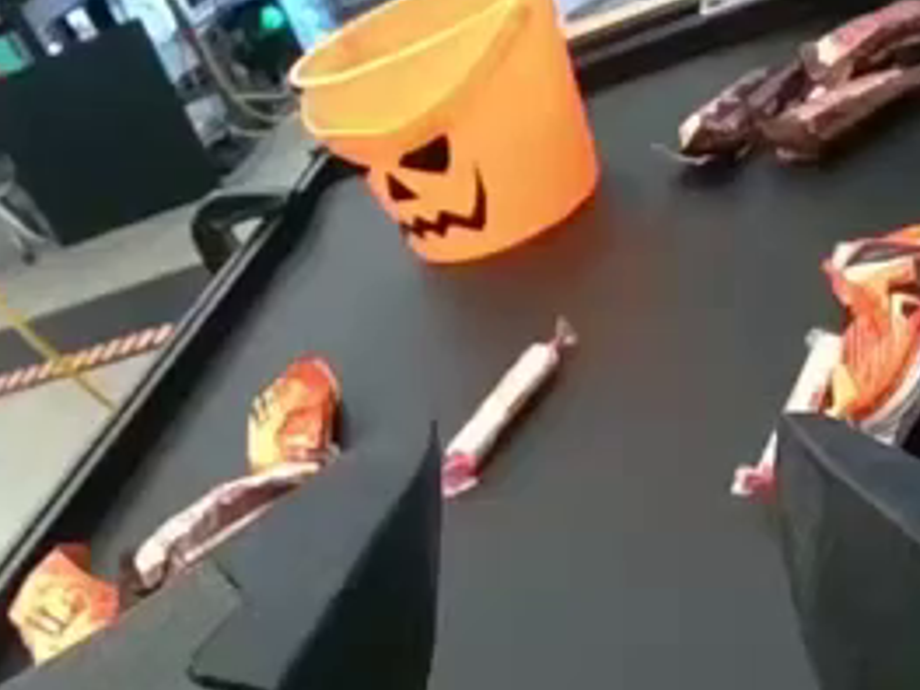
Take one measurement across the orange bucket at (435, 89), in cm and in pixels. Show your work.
Physical size ~ 12.0 cm
Edges: (348, 156), (574, 81)
Size in the image = sqrt((574 - 348)**2 + (156 - 81)**2) = 238 px
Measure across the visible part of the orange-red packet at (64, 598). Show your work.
Physical size ~ 3.5 cm
Edges: (19, 629), (94, 578)
Size in the image = sqrt((94 - 19)**2 + (629 - 578)**2) = 91 px
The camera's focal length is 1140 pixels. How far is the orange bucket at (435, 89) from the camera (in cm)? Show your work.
Distance = focal length * physical size / size in the image = 1140 * 12.0 / 238 = 57.5 cm
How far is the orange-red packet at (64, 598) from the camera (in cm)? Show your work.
Distance = focal length * physical size / size in the image = 1140 * 3.5 / 91 = 43.8 cm
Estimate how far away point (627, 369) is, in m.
0.436
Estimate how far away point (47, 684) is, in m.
0.060
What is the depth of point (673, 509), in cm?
35.4
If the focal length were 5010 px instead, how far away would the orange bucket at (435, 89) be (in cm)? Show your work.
Distance = focal length * physical size / size in the image = 5010 * 12.0 / 238 = 252.6 cm
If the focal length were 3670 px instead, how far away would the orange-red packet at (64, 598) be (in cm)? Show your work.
Distance = focal length * physical size / size in the image = 3670 * 3.5 / 91 = 141.2 cm
